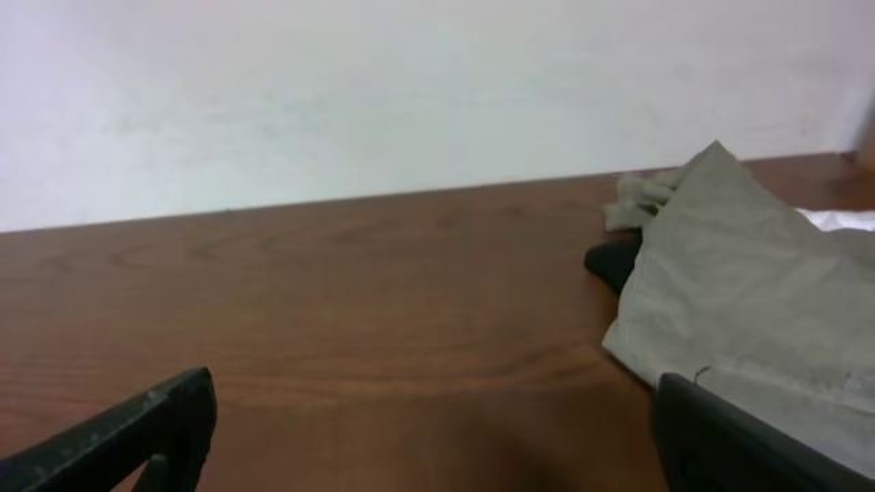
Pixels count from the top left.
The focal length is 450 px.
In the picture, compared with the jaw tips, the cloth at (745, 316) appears higher.
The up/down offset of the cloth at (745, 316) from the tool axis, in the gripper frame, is 10.4 cm down.
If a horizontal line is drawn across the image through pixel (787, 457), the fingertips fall above it.
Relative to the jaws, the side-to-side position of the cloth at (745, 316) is 21.9 cm to the right.
